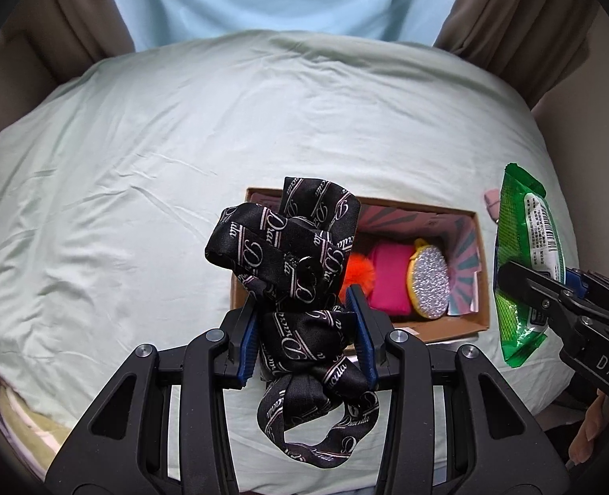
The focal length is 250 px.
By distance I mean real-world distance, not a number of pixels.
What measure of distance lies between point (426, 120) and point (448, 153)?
90 mm

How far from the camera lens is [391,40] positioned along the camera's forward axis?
0.624m

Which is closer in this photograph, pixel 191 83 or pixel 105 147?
pixel 105 147

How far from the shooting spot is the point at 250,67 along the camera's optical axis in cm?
43.8

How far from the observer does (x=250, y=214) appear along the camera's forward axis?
8.7 centimetres

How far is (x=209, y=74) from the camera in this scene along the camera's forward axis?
0.429m

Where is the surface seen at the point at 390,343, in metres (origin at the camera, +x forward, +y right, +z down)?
(0.075, 0.028, 0.033)

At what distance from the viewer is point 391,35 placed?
1.971 ft

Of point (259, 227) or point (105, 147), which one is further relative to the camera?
point (105, 147)

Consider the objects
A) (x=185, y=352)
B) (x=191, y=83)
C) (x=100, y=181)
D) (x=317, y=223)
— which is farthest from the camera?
(x=191, y=83)

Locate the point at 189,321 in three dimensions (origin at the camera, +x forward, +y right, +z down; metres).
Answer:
(0.302, -0.158, 0.104)

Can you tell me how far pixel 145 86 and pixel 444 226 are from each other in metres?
0.713

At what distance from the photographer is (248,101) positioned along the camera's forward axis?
0.410m

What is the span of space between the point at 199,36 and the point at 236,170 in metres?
0.696

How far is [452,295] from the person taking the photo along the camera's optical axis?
1.045 ft

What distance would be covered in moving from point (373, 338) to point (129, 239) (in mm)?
392

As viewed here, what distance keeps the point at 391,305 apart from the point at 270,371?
0.788 feet

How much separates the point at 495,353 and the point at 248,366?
1.498ft

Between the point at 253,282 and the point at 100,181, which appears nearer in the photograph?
the point at 253,282

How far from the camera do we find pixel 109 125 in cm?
37.8

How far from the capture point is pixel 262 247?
0.088 m

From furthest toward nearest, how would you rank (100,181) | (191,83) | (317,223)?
(191,83)
(100,181)
(317,223)

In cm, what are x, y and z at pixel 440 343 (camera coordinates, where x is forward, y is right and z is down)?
(23.0, 15.1, 11.0)
